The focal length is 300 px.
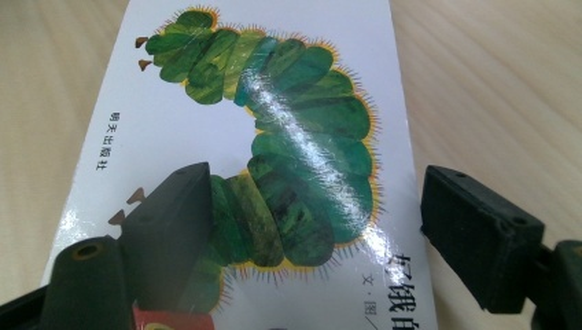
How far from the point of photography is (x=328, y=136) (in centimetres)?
10.5

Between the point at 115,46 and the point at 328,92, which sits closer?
the point at 328,92

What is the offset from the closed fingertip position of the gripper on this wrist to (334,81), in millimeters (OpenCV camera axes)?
(9, -40, 10)

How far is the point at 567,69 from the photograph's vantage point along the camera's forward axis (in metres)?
0.14

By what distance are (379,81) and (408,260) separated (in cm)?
7.1

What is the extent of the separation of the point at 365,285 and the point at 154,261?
5.7 centimetres

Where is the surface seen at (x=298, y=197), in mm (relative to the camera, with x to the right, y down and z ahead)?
(3, 11, 96)

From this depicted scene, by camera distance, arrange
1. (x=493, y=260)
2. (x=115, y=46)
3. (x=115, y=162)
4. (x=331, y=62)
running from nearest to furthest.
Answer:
(x=493, y=260)
(x=115, y=162)
(x=331, y=62)
(x=115, y=46)

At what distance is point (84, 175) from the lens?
10.6 centimetres

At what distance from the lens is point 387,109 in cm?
11.4

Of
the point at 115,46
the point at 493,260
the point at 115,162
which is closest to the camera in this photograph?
the point at 493,260

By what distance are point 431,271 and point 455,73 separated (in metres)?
0.10

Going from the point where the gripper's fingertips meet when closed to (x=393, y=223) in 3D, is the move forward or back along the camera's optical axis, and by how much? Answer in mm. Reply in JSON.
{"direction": "back", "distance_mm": 21}

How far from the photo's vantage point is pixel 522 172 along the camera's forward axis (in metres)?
0.12

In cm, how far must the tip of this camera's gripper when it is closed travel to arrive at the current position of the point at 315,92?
3.6

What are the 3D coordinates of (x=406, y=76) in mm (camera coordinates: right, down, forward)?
(54, -41, 139)

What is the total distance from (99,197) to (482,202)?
0.376ft

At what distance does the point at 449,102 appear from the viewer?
132 millimetres

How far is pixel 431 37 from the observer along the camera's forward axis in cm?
14.8

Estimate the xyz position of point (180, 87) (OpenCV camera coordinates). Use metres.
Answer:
(-0.047, -0.033, 0.128)

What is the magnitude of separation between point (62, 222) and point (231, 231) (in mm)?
58

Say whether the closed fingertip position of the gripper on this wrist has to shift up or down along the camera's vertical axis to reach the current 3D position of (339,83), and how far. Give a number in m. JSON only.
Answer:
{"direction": "up", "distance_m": 0.040}

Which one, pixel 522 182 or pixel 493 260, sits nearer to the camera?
pixel 493 260

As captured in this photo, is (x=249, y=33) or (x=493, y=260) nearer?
(x=493, y=260)

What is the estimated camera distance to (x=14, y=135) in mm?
140

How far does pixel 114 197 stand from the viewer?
10.1 cm
